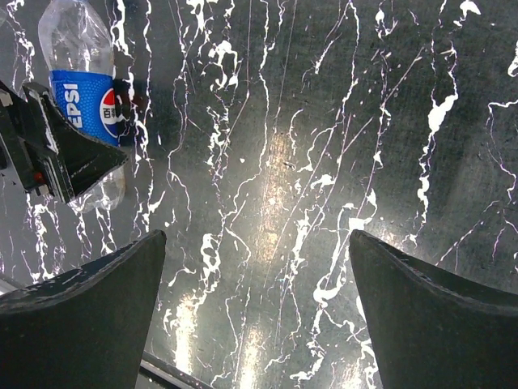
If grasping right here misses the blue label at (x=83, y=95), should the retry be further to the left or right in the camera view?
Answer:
Left
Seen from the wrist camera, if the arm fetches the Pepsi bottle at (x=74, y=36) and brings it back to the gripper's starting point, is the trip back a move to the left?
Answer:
No
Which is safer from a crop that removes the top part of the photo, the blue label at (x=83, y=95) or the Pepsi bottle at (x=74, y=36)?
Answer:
The blue label
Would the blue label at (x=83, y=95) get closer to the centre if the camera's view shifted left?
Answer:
Yes
